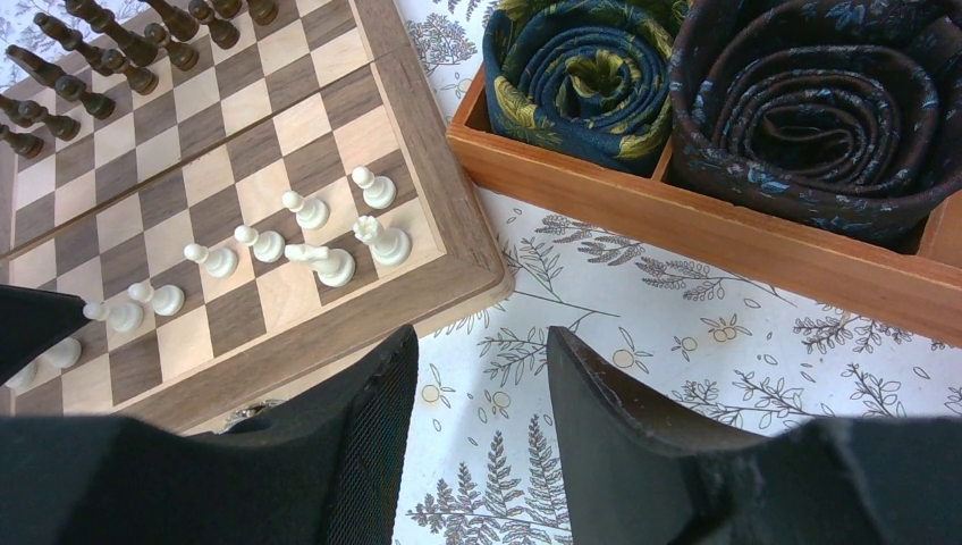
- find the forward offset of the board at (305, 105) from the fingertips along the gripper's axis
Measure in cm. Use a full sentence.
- In the pointing direction, the distance still to close between the jaws and the board at (305, 105) is 16.1 cm.
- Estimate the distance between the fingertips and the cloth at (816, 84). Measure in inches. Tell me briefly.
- The cloth at (816, 84) sits 6.2 in from the gripper's fingertips.
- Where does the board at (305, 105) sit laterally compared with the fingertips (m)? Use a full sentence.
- Seen from the wrist camera, the board at (305, 105) is offset from the fingertips by 0.097 m to the left.
